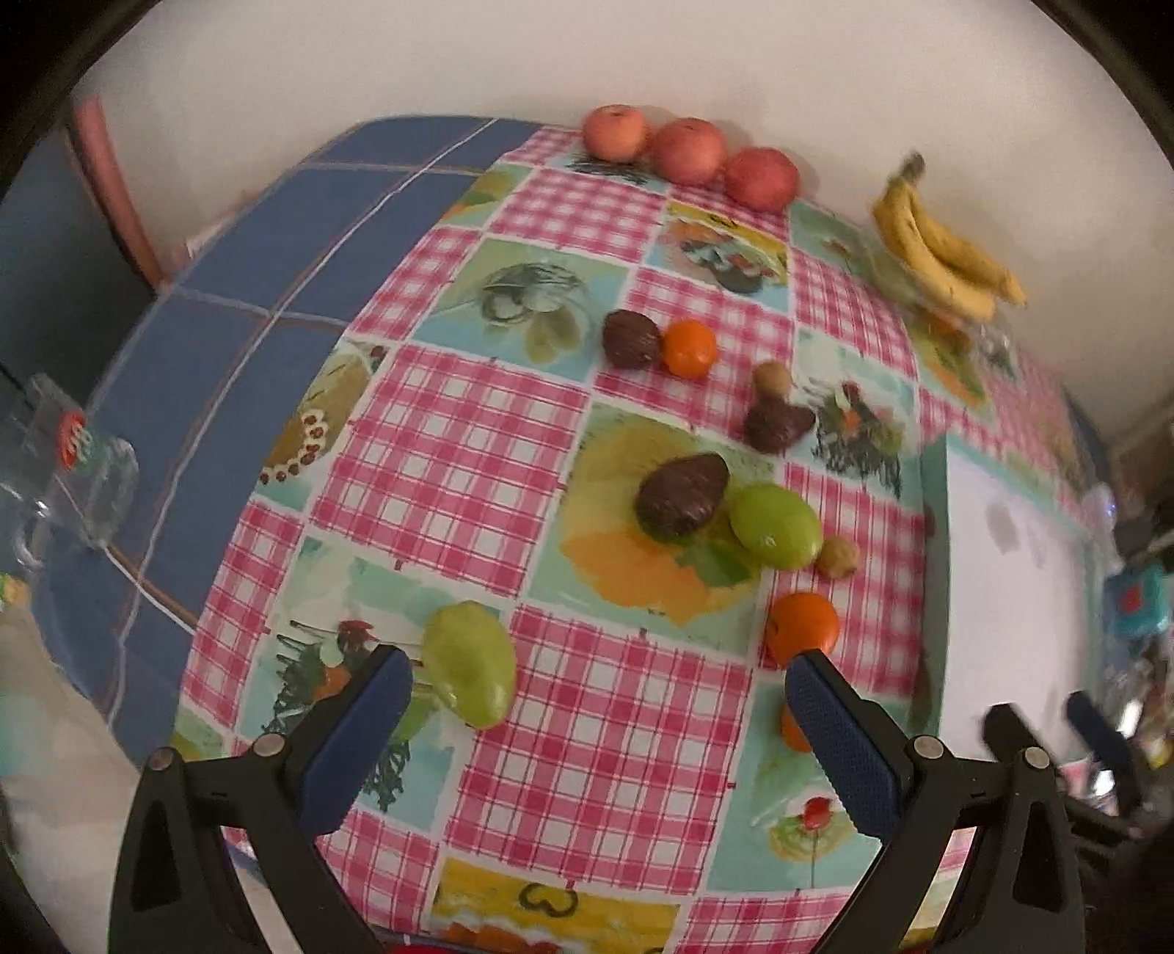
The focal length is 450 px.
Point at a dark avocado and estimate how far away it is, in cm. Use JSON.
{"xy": [681, 494], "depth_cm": 20.1}
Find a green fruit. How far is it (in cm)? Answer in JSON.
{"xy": [776, 527], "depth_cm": 20.0}
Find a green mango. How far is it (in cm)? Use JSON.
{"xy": [470, 674], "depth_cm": 16.1}
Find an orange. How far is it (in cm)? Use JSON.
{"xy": [802, 630], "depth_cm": 18.5}
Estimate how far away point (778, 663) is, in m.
0.20
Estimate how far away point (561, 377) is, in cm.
24.9
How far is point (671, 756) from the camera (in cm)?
18.6
